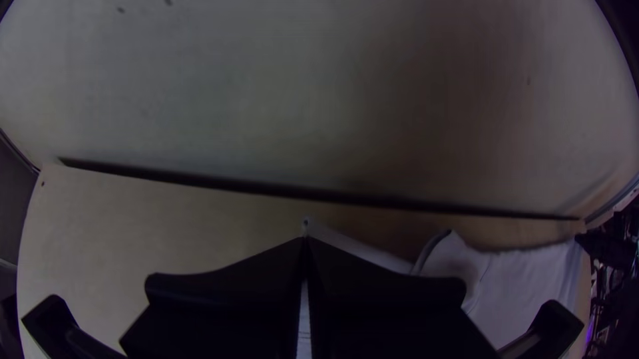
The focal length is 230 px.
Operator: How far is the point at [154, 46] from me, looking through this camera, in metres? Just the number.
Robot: 0.084
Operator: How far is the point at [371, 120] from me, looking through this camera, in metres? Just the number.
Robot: 0.131
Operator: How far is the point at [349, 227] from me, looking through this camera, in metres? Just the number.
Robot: 0.168
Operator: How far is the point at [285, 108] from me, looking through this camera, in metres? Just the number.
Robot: 0.127
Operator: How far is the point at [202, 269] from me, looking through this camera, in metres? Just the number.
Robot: 0.136
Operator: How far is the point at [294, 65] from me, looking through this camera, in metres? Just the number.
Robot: 0.101
